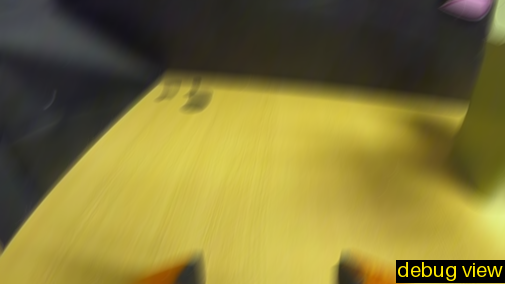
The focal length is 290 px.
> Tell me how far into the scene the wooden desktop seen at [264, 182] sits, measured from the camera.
~41.0cm
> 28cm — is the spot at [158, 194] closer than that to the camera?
no
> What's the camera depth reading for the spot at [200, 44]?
~61.5cm
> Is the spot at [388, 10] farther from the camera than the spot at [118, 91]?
no
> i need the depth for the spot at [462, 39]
~49.4cm
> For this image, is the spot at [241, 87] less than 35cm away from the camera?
no
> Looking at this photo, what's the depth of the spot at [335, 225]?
~34.4cm
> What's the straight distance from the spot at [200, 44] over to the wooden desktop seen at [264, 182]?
~40.5cm
